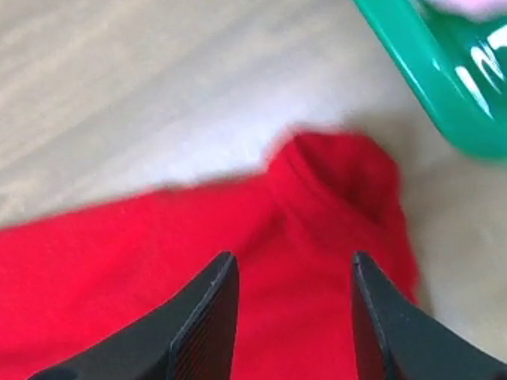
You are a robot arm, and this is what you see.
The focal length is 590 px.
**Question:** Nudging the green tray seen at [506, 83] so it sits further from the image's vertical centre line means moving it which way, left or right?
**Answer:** right

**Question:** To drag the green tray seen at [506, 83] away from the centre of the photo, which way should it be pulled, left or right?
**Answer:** right

